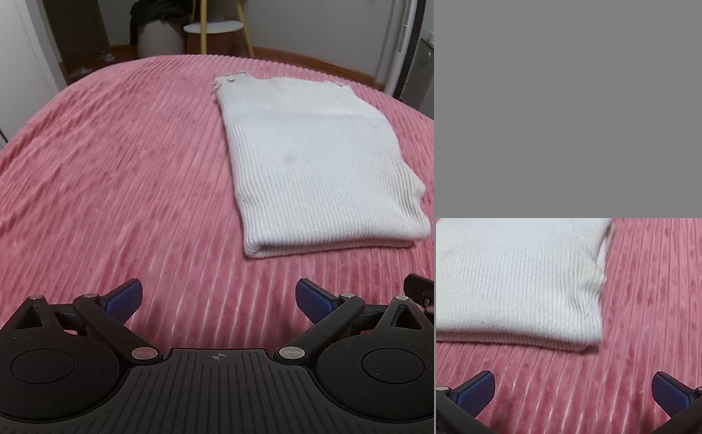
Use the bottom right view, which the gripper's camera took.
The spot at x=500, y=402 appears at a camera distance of 20.4 cm.
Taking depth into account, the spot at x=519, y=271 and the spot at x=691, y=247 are 23.8 cm apart.
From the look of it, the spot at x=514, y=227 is 26.2 cm from the camera.
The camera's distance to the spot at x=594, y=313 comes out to 21.7 cm.
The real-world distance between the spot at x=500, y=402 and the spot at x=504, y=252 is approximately 14.4 cm.
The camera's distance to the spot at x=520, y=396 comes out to 20.9 cm.
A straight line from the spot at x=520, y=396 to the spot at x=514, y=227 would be 18.0 cm long.
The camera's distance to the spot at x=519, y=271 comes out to 23.5 cm.
